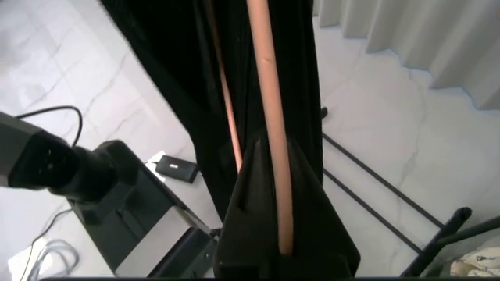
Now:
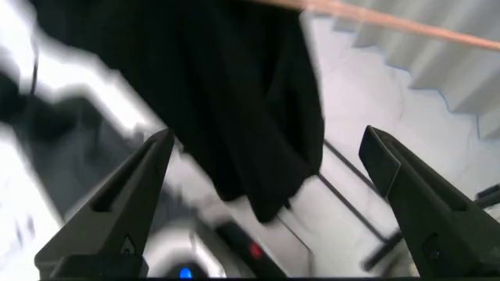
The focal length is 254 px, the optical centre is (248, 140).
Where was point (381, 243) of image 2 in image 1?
[417, 255]
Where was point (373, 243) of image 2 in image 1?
[410, 255]
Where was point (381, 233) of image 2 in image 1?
[416, 245]
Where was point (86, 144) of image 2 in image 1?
[125, 192]
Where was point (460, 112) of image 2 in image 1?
[489, 109]
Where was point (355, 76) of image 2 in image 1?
[371, 82]
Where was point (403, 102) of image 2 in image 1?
[425, 104]
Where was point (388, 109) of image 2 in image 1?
[410, 113]
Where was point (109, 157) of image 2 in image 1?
[147, 204]
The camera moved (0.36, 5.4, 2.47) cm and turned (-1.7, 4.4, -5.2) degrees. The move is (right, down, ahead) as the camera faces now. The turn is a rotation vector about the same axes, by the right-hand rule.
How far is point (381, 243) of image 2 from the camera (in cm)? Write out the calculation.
Same point in image 1: (417, 255)
Lens distortion: small
Corrected for the turn = (417, 255) rotated by (1.7, -4.4, 5.2) degrees = (378, 254)
Disparity in y = 254 - 243 = 11 px
Pixels from centre = 254 - 140 = 114 px
Depth = (focal length * move down - pixels from centre * move ahead) / disparity = (254 * 5.4 - 114 * 2.47) / 11 = (1371.6 - 281.58) / 11 = 1090.02 / 11 = 99.1 cm
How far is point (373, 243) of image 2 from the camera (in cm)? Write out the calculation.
Same point in image 1: (410, 255)
Lens distortion: small
Corrected for the turn = (410, 255) rotated by (1.7, -4.4, 5.2) degrees = (372, 254)
Disparity in y = 254 - 243 = 11 px
Pixels from centre = 254 - 140 = 114 px
Depth = (focal length * move down - pixels from centre * move ahead) / disparity = (254 * 5.4 - 114 * 2.47) / 11 = (1371.6 - 281.58) / 11 = 1090.02 / 11 = 99.1 cm
